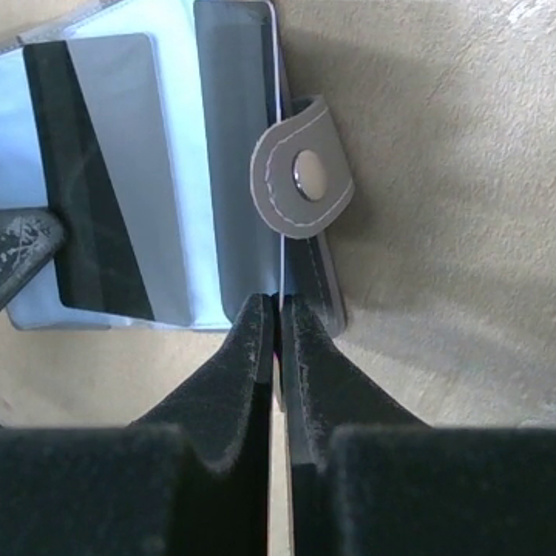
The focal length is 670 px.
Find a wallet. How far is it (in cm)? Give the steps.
Pixel: (121, 119)
Edge pixels: (87, 3), (214, 330)
Span in the image = sqrt((214 - 87)^2 + (330 - 3)^2) = 351 px
Physical span: about 9.9 cm
Distance = focal length * physical span / span in the image = 670 * 9.9 / 351 = 18.9 cm
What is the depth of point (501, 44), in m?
0.130
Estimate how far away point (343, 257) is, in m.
0.170
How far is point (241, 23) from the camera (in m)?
0.156
